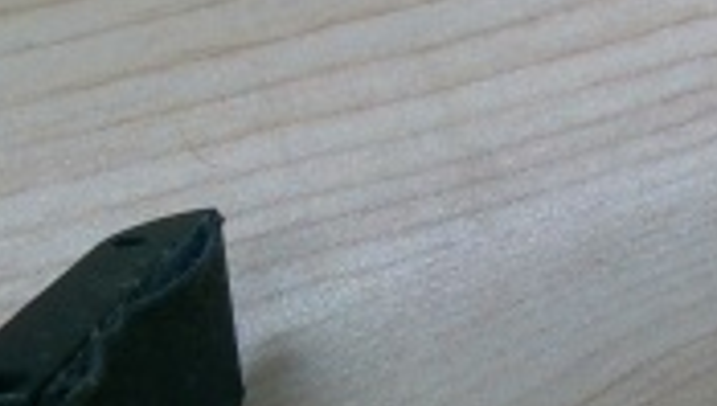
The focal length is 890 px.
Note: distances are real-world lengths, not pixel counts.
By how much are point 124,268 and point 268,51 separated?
5.3 cm

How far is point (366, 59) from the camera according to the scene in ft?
0.406

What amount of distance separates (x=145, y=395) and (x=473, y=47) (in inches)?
2.69

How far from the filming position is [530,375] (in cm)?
9.9

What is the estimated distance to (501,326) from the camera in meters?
0.102

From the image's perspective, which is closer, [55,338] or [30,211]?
[55,338]

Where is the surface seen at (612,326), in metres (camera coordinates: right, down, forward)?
(0.030, 0.014, 0.100)

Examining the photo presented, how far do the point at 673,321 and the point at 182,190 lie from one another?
0.063m

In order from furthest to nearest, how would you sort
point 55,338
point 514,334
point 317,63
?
point 317,63 → point 514,334 → point 55,338

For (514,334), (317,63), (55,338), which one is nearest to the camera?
(55,338)

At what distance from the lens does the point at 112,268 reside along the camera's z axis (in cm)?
8.1

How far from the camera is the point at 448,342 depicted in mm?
102

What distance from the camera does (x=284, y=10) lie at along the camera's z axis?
130mm

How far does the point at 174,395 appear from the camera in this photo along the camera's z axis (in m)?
0.080

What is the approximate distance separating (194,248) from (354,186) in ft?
0.105

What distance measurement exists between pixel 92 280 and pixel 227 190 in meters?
0.039

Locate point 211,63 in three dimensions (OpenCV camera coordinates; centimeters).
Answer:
(-1.9, -1.8, 12.7)

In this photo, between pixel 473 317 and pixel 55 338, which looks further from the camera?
pixel 473 317

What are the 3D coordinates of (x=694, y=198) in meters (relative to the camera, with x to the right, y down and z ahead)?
(0.042, -0.001, 0.106)

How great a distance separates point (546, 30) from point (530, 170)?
0.073 feet

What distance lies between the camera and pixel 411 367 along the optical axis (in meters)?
0.101

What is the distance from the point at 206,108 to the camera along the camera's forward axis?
0.123 m

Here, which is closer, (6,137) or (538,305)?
(538,305)
